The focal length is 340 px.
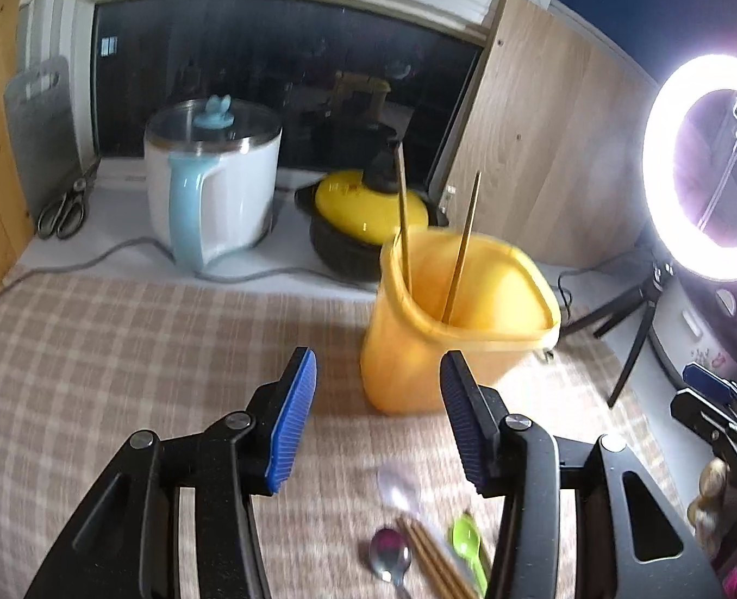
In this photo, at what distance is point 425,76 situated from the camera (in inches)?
17.20

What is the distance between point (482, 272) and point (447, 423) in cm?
15.3

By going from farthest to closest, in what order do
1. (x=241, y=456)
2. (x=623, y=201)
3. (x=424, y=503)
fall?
(x=623, y=201)
(x=424, y=503)
(x=241, y=456)

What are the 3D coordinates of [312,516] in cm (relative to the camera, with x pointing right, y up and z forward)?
(-4.5, -17.4, 22.4)

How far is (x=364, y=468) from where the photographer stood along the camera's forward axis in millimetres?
264

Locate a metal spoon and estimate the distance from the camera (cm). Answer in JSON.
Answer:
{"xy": [390, 554], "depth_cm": 20.6}

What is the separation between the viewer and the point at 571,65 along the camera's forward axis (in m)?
0.342

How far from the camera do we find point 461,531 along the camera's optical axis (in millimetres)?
231

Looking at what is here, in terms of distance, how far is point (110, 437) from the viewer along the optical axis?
206mm

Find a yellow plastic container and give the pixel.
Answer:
[456, 321]

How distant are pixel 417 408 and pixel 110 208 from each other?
50.5cm

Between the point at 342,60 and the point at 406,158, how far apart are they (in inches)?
8.20

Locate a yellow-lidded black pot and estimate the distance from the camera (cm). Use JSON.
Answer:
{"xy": [368, 212], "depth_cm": 36.3}

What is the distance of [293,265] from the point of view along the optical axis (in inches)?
16.20

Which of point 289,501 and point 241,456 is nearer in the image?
point 241,456

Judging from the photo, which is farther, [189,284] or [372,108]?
[372,108]

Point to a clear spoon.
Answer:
(399, 483)

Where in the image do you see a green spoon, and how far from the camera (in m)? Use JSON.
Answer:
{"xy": [467, 537], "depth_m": 0.228}

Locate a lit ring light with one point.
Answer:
[727, 162]

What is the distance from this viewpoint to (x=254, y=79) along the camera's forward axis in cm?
40.6

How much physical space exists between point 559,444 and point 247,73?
21.62 inches

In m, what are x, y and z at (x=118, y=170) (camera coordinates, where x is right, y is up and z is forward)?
(-0.437, 0.212, 0.428)

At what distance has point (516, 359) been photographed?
0.238 metres
